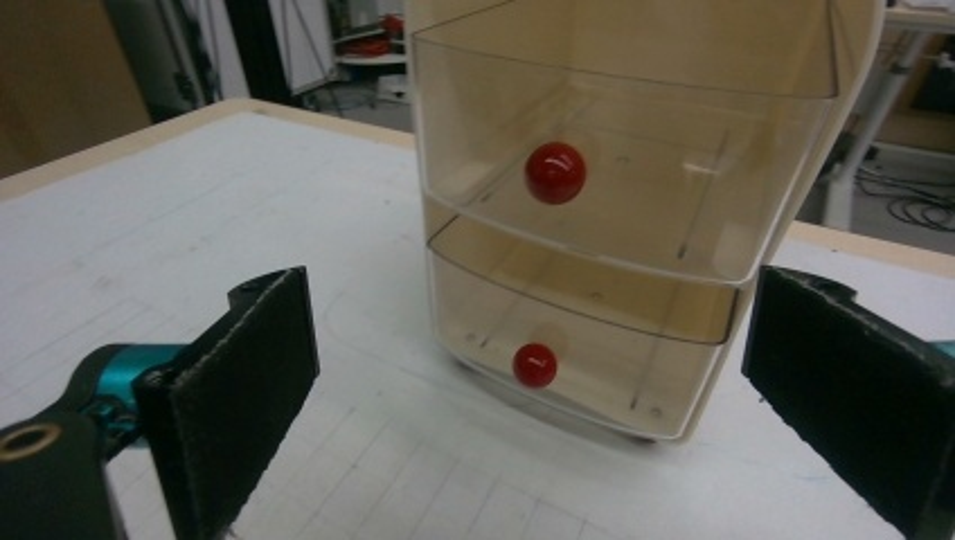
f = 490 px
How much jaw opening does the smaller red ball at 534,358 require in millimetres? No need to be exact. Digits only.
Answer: 15
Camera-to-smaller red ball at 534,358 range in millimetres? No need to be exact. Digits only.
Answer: 185
